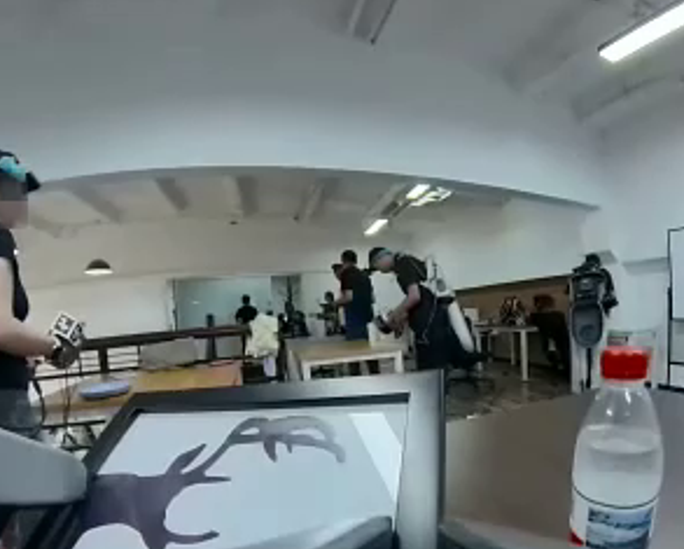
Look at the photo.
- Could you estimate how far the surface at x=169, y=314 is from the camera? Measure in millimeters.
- 5157 mm
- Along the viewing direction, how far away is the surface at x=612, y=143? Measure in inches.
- 127.7 in
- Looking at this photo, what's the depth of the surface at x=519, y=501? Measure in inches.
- 13.6 in
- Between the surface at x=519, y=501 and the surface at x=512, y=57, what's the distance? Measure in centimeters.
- 384.5 cm
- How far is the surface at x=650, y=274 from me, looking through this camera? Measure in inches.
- 110.2 in
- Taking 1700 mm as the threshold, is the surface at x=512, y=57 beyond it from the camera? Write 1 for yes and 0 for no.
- 1
